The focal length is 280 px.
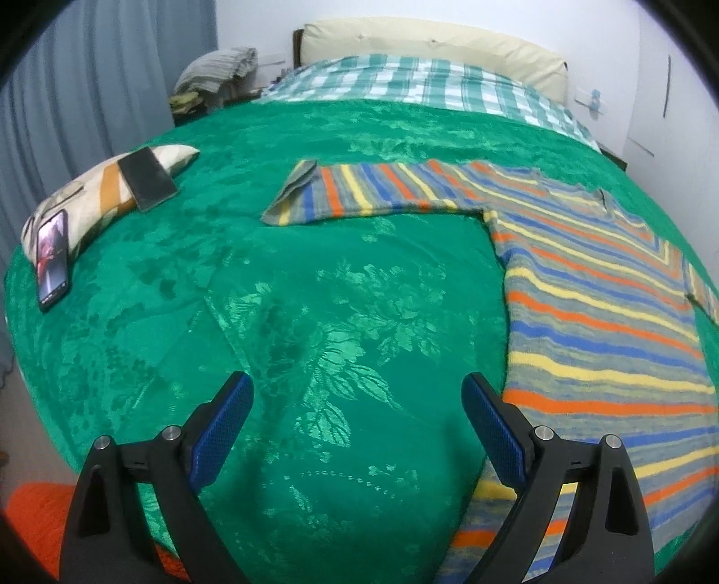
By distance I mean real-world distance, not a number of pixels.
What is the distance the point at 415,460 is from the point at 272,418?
0.08 metres

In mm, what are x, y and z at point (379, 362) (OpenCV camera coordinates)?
(15, 40, 165)

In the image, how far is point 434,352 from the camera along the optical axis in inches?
6.66

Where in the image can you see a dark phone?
[148,179]

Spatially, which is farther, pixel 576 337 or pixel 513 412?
pixel 576 337

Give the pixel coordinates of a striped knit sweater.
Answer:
(602, 314)

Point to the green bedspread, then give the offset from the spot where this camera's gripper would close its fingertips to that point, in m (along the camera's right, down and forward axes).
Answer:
(314, 292), offset (-0.029, -0.038, 0.074)

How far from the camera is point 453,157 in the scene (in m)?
0.39

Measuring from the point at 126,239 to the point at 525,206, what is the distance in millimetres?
525

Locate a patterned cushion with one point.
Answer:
(90, 197)

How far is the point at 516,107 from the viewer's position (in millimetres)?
878

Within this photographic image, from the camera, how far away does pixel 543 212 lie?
0.29m

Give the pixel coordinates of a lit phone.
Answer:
(54, 260)

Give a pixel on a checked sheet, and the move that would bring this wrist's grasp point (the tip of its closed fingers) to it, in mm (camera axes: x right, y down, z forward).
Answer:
(417, 85), offset (298, -1022, 868)

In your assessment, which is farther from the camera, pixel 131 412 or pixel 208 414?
pixel 131 412

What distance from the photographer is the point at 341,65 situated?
1165mm

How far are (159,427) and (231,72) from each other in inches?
85.31

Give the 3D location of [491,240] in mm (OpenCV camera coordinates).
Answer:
(137, -56, 249)

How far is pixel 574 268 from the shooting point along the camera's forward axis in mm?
217

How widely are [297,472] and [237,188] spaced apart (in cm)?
34.0

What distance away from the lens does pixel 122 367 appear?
0.15m

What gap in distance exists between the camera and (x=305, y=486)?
0.12m

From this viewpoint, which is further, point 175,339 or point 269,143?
point 269,143
